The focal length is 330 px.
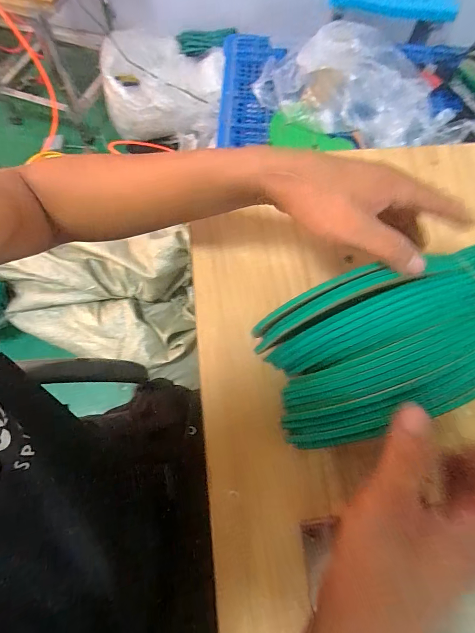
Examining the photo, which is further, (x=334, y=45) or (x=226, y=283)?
(x=334, y=45)

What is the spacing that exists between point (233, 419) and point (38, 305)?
824mm

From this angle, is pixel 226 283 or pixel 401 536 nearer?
pixel 401 536

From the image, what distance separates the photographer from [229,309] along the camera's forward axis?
1.059 ft

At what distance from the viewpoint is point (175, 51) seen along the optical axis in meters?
1.438

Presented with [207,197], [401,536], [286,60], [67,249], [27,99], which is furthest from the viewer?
[27,99]

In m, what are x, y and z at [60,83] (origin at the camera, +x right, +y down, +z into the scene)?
(-0.780, -1.024, 1.379)

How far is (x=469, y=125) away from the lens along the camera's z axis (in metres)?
0.624

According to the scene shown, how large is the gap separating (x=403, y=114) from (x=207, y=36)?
130.6 cm

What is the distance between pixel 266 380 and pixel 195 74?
1507 millimetres

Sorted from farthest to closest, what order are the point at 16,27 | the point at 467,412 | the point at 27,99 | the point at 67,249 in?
the point at 27,99
the point at 16,27
the point at 67,249
the point at 467,412

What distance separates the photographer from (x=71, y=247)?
2.848 feet

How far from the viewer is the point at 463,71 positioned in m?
0.731

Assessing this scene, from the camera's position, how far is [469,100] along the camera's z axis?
733 millimetres

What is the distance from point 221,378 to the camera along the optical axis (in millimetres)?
303

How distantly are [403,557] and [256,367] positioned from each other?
171 mm

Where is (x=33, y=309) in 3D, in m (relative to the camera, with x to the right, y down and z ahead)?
(-0.564, -0.020, 0.899)

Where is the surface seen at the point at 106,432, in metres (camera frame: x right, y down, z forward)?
(-0.176, 0.154, 0.448)

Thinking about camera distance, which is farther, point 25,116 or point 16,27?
point 25,116

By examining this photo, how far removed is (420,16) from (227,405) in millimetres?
1403

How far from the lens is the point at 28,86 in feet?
4.947

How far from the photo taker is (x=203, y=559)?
1.350 feet

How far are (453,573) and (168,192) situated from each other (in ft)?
0.942
